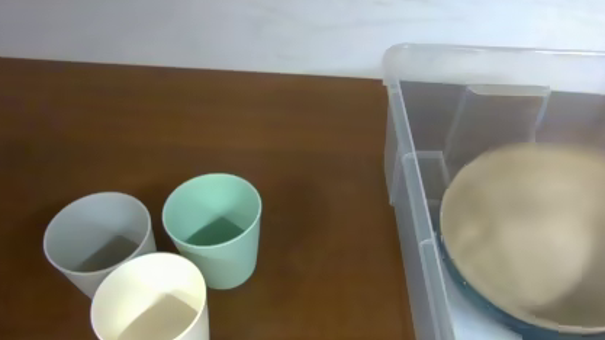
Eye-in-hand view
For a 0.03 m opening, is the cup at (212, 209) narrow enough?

no

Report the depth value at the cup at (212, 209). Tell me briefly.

Approximately 0.419 m.

